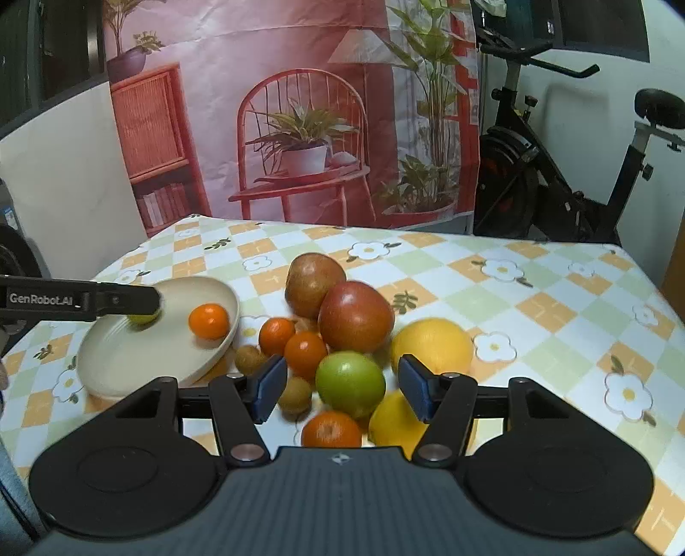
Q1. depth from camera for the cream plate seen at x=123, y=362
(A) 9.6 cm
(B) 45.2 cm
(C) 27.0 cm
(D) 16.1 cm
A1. (C)

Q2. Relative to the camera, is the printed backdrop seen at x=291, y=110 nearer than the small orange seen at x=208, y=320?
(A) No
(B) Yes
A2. (A)

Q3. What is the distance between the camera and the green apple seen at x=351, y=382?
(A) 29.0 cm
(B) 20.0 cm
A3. (B)

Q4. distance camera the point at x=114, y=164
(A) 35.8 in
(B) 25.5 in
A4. (A)

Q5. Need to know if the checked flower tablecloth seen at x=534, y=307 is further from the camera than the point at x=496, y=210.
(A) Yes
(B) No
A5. (B)

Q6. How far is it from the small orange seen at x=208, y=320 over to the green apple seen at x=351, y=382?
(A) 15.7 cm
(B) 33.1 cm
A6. (A)

